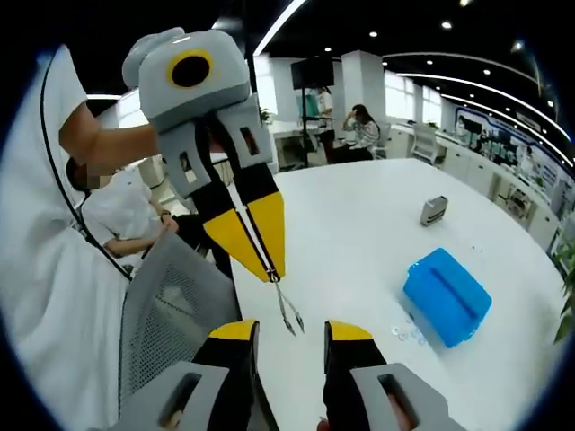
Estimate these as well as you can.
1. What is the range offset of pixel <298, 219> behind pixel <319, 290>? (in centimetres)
17.3 centimeters
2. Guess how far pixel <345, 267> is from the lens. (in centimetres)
34.9 centimeters
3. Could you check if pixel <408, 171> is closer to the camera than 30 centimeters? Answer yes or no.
No
